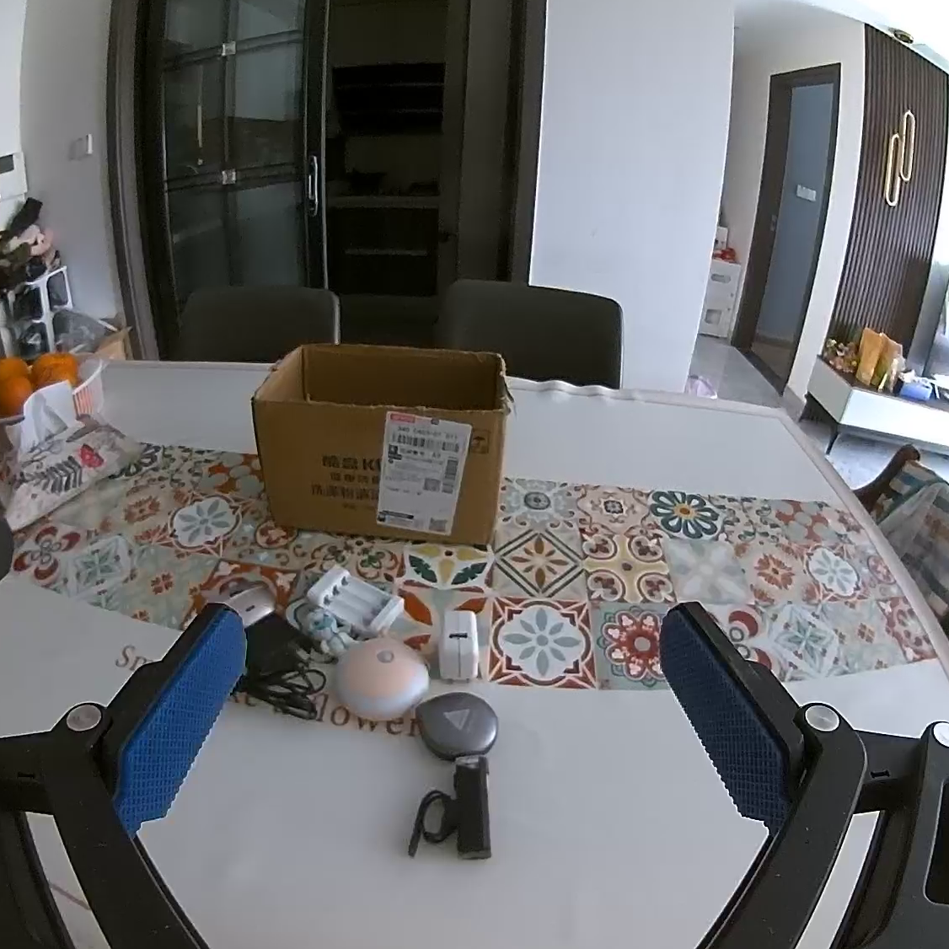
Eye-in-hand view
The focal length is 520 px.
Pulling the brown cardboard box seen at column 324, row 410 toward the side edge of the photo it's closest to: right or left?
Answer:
left
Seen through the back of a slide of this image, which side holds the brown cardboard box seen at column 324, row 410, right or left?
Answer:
right
